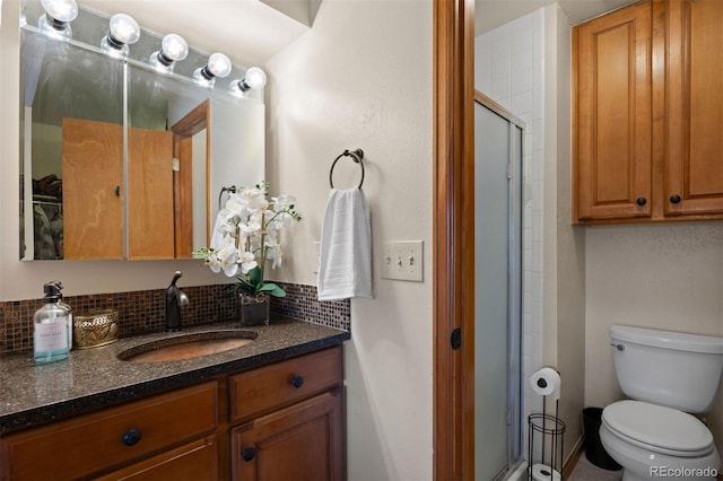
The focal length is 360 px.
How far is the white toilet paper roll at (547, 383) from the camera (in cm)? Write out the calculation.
Opposite edges: (545, 366), (545, 396)
Real size ≈ 14.6 cm
Size in pixels = 396 − 366 = 30 px
Distance from the camera = focal length × real size ÷ size in pixels = 360 × 14.6 ÷ 30 = 175.2 cm
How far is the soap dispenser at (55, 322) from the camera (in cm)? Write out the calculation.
Opposite edges: (52, 281), (52, 361)
Real size ≈ 22.5 cm
Size in pixels = 361 − 281 = 80 px
Distance from the camera = focal length × real size ÷ size in pixels = 360 × 22.5 ÷ 80 = 101.2 cm
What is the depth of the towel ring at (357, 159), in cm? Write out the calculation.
Opposite edges: (359, 148), (359, 189)
Real size ≈ 14.4 cm
Size in pixels = 189 − 148 = 41 px
Distance from the camera = focal length × real size ÷ size in pixels = 360 × 14.4 ÷ 41 = 126.4 cm
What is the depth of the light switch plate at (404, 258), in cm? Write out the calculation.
Opposite edges: (380, 261), (423, 261)
Real size ≈ 14.0 cm
Size in pixels = 423 − 380 = 43 px
Distance from the camera = focal length × real size ÷ size in pixels = 360 × 14.0 ÷ 43 = 117.2 cm
